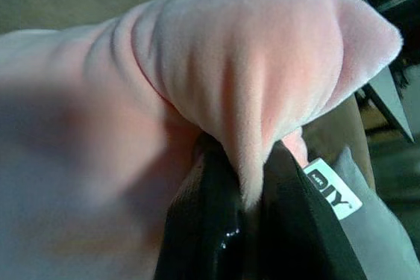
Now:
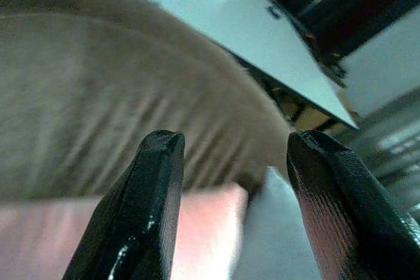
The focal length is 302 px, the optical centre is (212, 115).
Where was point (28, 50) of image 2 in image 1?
out of view
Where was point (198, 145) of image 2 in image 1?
hidden
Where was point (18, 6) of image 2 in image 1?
out of view
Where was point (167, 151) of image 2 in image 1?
on the gripper
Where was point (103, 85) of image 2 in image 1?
hidden
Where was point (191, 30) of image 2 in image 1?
out of view
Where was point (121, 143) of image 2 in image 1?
hidden
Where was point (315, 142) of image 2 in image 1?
on the gripper
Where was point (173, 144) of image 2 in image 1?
on the gripper
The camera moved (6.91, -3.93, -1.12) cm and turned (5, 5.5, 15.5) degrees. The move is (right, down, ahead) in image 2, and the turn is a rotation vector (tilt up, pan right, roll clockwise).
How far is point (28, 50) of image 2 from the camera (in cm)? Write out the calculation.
Match in image 1: out of view, so can't triangulate
Depth by eye ≈ 32.9 cm
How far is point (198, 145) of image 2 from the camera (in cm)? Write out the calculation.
Match in image 1: hidden, so can't triangulate
Depth by eye ≈ 48.8 cm
